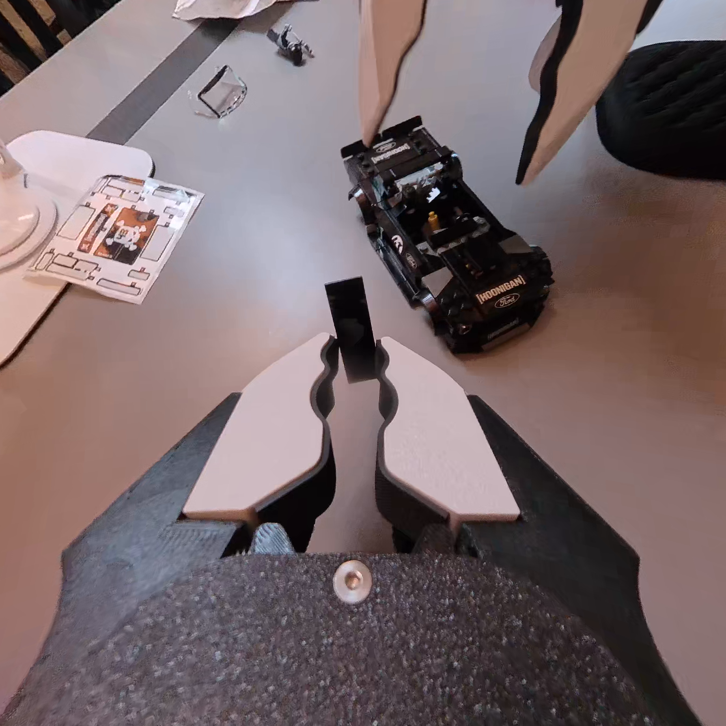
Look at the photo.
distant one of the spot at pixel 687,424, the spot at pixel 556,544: the spot at pixel 687,424
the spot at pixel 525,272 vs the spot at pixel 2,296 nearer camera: the spot at pixel 525,272
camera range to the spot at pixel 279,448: 76 mm
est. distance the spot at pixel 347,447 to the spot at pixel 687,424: 181 mm
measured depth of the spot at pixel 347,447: 180 mm
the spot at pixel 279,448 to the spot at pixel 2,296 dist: 307 mm
